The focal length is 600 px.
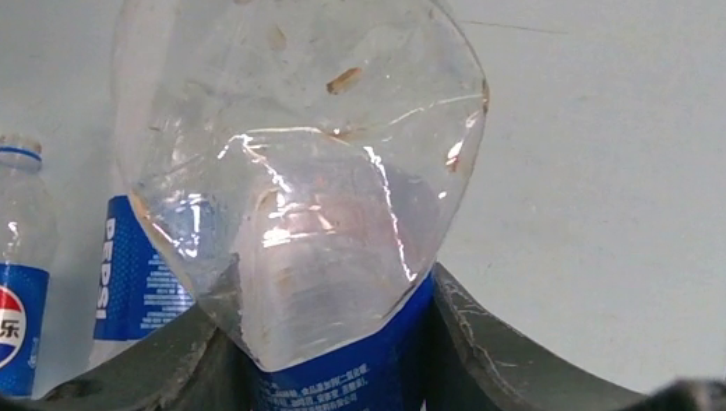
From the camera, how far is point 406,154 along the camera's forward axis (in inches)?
3.89

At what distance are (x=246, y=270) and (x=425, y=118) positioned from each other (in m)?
0.038

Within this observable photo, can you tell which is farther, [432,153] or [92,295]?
[92,295]

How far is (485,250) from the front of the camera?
1.027 feet

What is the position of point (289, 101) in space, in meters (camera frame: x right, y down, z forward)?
(-0.011, -0.016, 0.091)

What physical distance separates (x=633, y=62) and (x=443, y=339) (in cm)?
26.2

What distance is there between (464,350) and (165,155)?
0.175 feet

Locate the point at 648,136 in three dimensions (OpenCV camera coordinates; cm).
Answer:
(14.3, -3.5, 30.2)

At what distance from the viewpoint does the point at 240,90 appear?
8.9cm

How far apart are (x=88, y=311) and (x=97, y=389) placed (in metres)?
0.332

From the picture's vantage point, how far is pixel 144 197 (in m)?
0.091

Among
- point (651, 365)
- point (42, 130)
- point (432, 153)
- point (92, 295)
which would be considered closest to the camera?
point (432, 153)

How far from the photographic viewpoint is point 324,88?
92 mm

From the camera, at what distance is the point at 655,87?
0.306 meters

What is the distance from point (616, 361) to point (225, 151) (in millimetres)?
253

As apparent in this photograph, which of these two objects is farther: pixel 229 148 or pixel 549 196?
pixel 549 196

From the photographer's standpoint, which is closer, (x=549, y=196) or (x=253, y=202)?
(x=253, y=202)

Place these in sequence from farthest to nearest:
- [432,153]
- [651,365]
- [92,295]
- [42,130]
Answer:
[42,130] → [92,295] → [651,365] → [432,153]

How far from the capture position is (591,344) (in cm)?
28.9

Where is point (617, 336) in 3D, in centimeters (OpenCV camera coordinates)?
(12.1, 6.2, 28.6)

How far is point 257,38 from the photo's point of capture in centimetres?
8.9

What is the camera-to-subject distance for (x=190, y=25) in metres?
0.087

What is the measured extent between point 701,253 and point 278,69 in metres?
0.262
